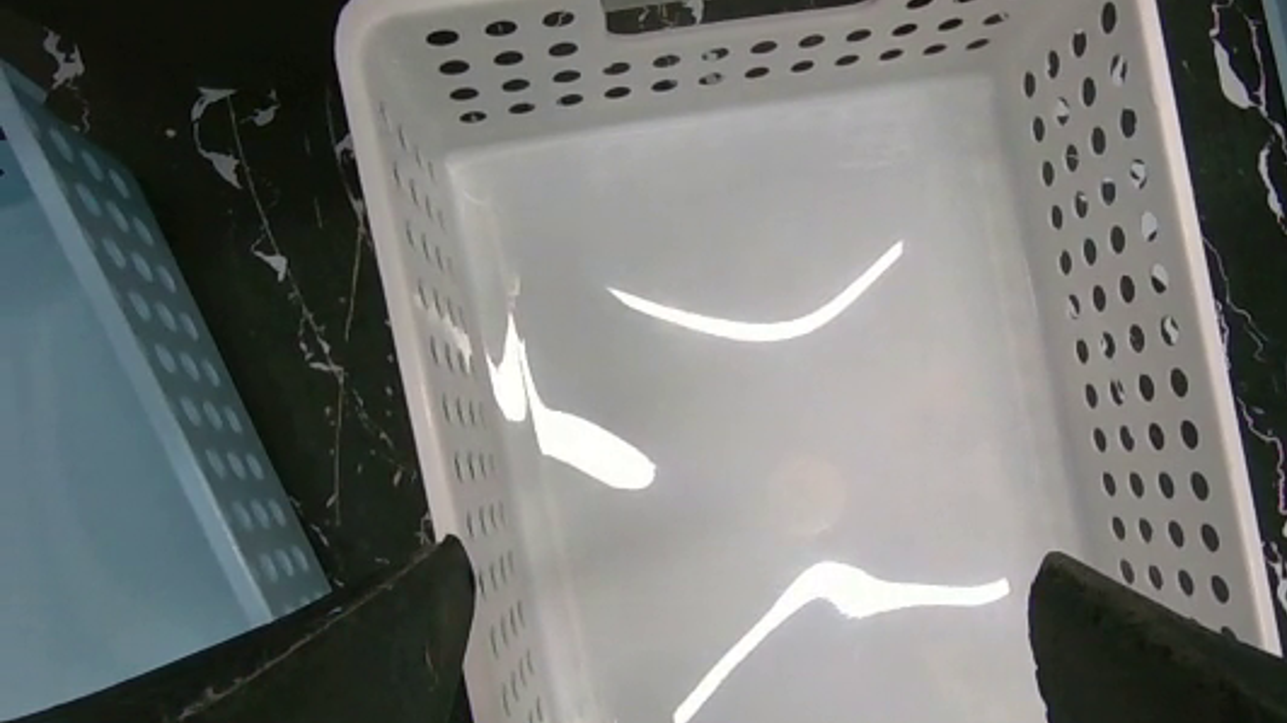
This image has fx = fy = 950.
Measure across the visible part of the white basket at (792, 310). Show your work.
True size ≈ 20.3 cm
Opposite edges: (446, 534), (1228, 384)
Apparent size = √((1228 - 446)² + (534 - 384)²) = 796 px
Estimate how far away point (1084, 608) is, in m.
0.12
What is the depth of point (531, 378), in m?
0.31
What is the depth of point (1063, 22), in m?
0.28
